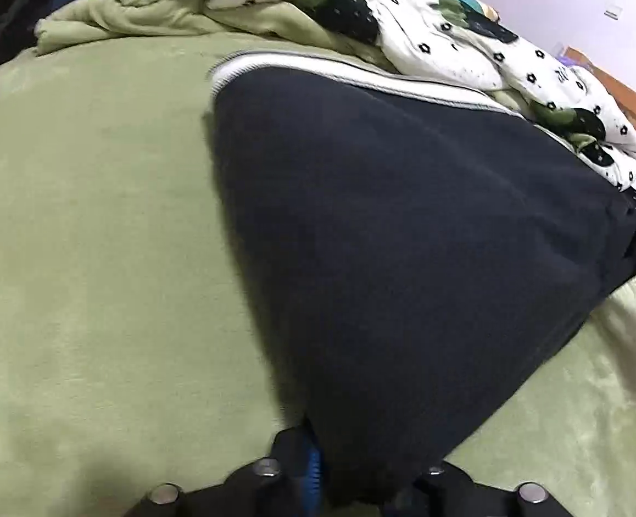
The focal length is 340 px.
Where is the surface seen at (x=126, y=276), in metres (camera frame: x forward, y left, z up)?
(0.130, 0.083, -0.005)

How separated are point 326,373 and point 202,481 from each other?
5.4 centimetres

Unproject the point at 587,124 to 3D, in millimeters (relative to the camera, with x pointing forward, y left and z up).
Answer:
(544, -592, 343)

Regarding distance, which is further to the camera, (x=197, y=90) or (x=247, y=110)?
(x=197, y=90)

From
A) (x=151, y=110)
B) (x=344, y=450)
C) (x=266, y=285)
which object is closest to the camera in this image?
(x=344, y=450)

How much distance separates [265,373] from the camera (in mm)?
116

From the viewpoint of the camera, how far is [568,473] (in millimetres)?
109

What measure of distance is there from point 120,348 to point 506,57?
0.81 meters

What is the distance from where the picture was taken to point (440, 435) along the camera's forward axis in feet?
0.28

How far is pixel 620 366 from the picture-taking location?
0.578 ft

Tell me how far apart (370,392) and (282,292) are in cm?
4.9

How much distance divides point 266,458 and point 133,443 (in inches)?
1.92

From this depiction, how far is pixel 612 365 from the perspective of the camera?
174mm

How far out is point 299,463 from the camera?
74mm

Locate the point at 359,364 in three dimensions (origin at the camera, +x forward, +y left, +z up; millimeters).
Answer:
(99, -13, -32)

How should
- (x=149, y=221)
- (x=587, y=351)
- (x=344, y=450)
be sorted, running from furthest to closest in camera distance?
(x=587, y=351), (x=149, y=221), (x=344, y=450)

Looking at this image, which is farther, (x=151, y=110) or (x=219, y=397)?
(x=151, y=110)

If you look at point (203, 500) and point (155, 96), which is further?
point (155, 96)

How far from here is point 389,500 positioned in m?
0.06

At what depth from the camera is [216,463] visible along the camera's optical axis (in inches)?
3.50

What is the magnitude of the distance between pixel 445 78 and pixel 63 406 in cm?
71.7

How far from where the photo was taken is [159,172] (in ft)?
0.61

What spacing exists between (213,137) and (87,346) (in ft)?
0.57
